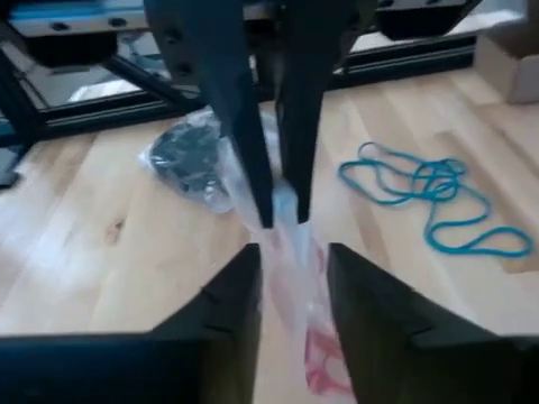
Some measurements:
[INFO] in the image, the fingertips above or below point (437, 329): above
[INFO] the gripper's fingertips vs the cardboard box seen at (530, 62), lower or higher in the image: lower
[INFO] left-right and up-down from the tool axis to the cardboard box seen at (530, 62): right 0.259m and up 0.058m
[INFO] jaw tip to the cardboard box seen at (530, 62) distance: 0.403m
